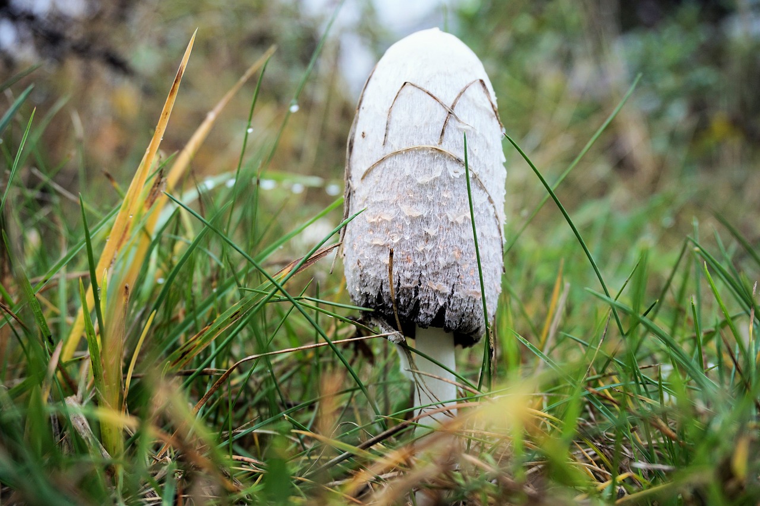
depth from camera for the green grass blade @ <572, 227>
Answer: 196 mm
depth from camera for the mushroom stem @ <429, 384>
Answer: 232 mm
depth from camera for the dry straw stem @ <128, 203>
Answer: 219 mm
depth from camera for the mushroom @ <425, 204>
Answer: 198 mm
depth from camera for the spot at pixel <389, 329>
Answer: 209 mm
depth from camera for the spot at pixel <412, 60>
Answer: 208 mm
